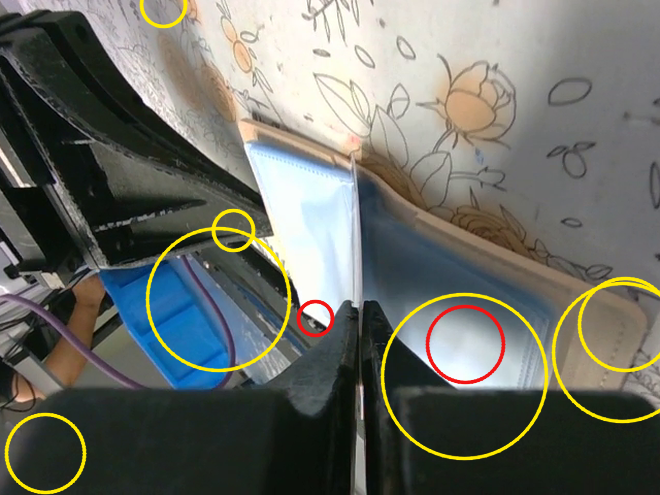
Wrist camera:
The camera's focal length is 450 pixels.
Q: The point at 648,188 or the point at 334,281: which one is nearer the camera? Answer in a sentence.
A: That would be the point at 648,188.
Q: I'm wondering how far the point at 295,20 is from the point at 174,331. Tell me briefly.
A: Close to 0.757 meters.
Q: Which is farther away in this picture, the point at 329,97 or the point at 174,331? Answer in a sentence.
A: It's the point at 174,331.
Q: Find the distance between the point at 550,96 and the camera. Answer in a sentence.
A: It's 0.079 meters away.
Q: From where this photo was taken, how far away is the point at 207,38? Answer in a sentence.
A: It's about 0.184 meters away.
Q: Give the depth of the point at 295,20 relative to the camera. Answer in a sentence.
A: That's 0.129 meters.
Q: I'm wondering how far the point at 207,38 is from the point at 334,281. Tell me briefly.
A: About 0.112 meters, straight-line.
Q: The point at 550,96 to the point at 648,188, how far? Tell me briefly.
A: ~0.024 meters
